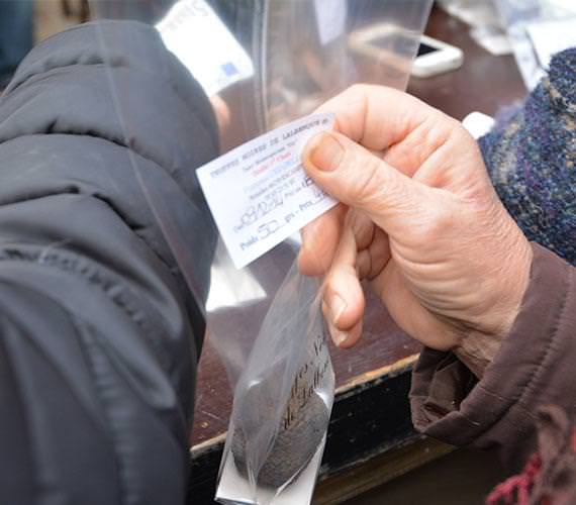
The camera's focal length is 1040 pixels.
Depth reading at the white smartphone at <404, 47>?
Answer: 955 millimetres.
